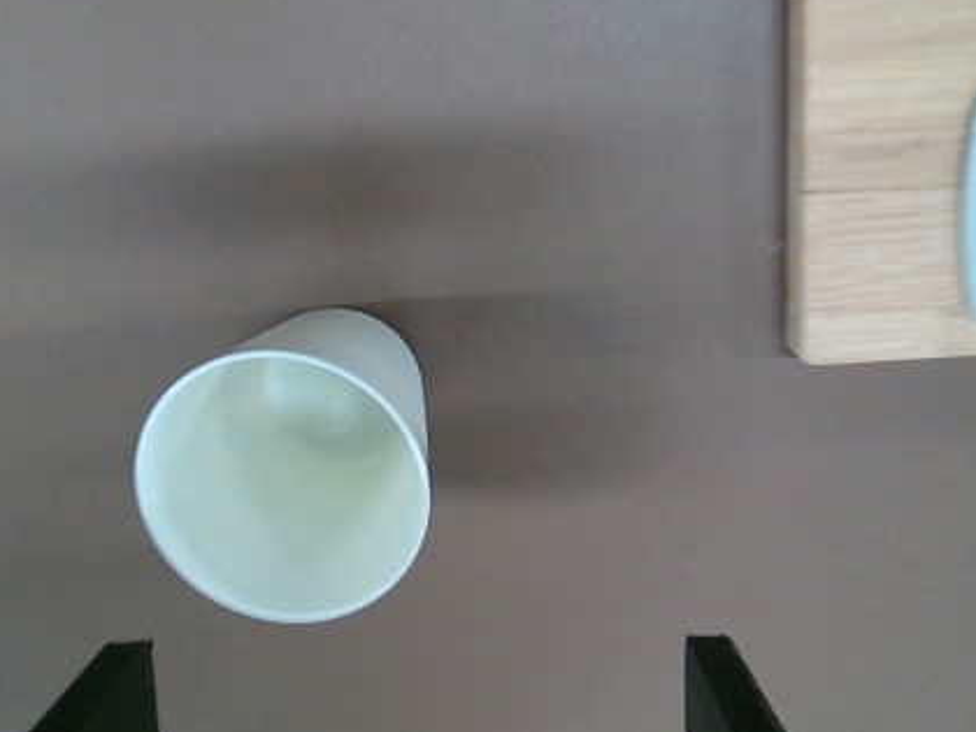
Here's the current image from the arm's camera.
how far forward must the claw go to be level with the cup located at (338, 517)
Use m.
0.11

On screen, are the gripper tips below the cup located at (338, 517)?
yes

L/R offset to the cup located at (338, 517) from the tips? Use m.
0.03 left

